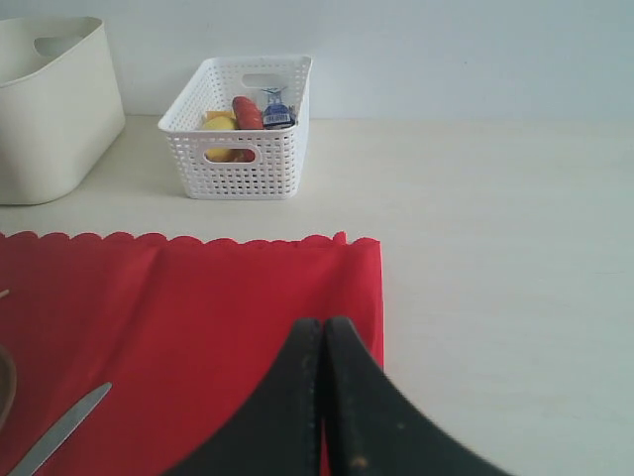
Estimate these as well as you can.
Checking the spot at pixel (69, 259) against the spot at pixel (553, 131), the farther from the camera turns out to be the spot at pixel (553, 131).
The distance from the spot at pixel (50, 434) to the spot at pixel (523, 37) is sixty-two centimetres.
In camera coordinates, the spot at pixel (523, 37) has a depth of fifty-nine centimetres.
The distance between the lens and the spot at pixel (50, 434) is thirty-three centimetres.
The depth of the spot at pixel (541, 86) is sixty-two centimetres.
